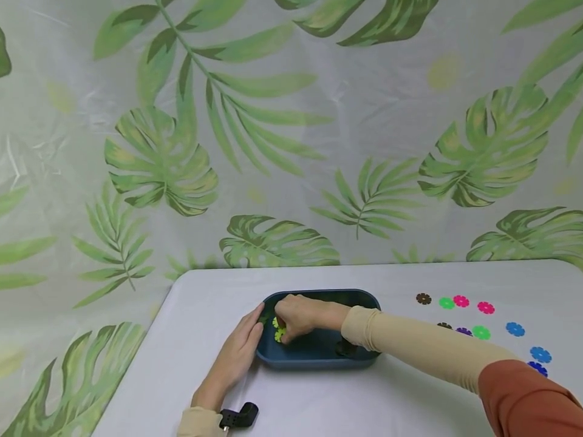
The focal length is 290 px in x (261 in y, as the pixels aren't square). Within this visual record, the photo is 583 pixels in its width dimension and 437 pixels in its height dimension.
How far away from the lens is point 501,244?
0.669 m

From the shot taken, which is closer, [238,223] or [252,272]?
[238,223]

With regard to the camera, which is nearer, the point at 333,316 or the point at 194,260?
the point at 333,316

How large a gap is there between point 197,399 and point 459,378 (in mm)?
380

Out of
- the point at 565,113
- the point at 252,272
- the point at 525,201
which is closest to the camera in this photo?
the point at 565,113

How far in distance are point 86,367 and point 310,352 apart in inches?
14.40

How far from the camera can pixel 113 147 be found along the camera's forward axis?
0.572 metres

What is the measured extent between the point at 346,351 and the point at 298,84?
49.2 cm

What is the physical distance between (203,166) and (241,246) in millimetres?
246

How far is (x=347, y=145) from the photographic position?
519mm

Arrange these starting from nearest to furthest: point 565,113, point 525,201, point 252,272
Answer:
1. point 565,113
2. point 525,201
3. point 252,272

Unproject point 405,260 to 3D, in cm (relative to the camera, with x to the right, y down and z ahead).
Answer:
(28.8, 11.7, 72.1)

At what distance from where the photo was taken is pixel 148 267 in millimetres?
662

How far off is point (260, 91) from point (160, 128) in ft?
0.633

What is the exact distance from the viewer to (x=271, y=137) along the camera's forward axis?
0.537 metres

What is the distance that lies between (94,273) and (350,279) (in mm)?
524

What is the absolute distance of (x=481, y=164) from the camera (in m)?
0.534

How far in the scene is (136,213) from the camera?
0.621m

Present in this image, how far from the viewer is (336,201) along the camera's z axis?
61.0 centimetres

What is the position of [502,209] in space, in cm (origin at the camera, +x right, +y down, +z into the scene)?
(45.0, -2.2, 59.3)

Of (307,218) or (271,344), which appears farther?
(307,218)

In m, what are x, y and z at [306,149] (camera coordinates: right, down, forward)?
(0.029, -0.140, 0.539)

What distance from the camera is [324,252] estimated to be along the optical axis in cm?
73.4
